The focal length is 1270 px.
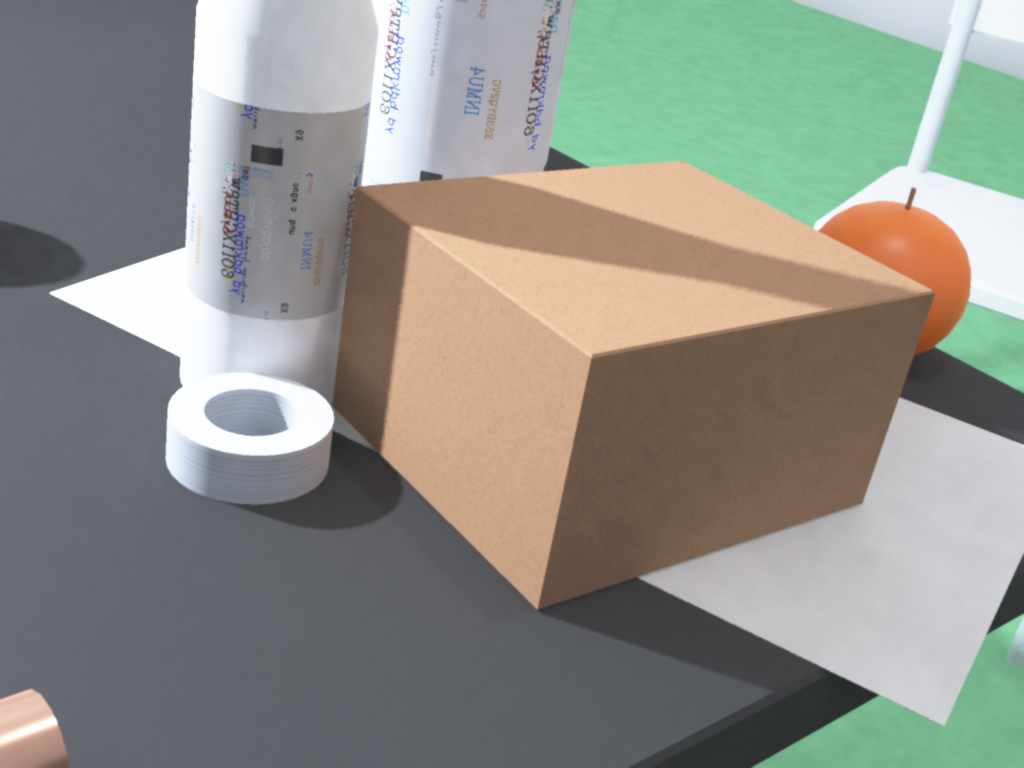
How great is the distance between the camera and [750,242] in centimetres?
45.0

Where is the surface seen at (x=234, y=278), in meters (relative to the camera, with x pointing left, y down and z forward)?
(0.095, -0.036, 0.437)

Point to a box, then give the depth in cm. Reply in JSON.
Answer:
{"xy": [616, 365], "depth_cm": 35.6}

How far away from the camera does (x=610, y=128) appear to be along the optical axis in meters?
3.464

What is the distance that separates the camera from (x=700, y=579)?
1.371 feet

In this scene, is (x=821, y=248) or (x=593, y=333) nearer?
(x=593, y=333)

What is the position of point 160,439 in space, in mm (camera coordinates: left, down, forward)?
(122, 19, 440)

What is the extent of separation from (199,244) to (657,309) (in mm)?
165

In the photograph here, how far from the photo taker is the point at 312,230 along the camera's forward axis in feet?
1.421

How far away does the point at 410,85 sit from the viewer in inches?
20.72

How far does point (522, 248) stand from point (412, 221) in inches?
1.47

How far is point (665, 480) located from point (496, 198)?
0.121m

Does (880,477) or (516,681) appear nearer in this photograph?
(516,681)

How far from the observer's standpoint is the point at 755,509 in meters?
0.435

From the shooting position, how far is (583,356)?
1.151 ft

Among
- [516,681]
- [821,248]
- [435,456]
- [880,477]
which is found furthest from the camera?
[880,477]

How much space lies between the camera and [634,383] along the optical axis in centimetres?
36.4

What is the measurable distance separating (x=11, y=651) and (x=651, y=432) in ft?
0.618
